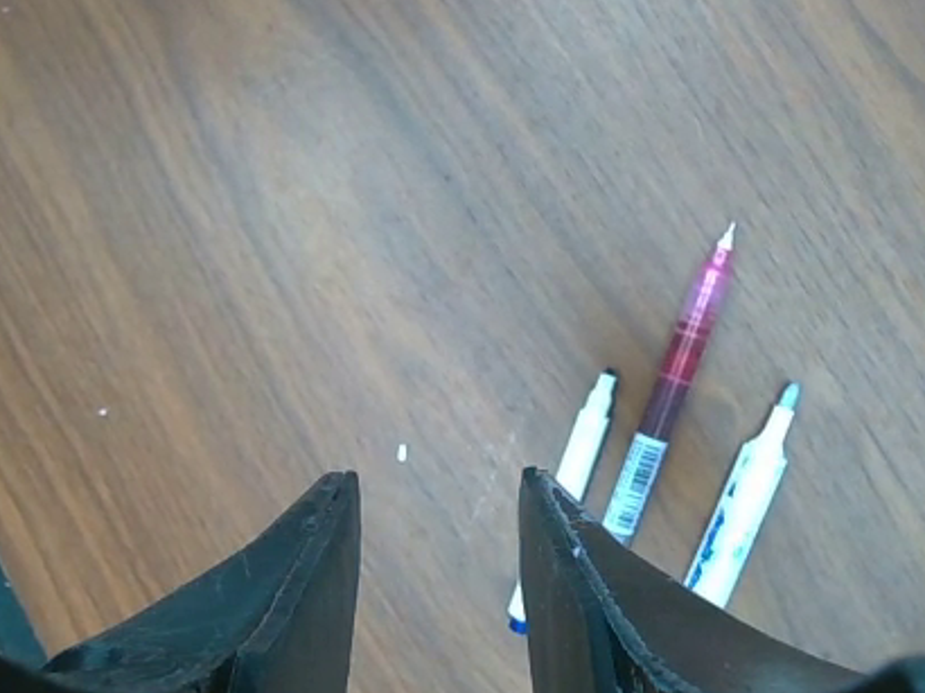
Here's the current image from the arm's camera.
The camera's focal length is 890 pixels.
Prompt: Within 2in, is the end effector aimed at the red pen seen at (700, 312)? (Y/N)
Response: N.

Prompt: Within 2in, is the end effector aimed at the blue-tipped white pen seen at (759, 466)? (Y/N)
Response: N.

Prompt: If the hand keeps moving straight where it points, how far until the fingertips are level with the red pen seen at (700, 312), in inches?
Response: 3.7in.

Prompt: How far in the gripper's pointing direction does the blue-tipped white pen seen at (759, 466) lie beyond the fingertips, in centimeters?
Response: 5.9cm.

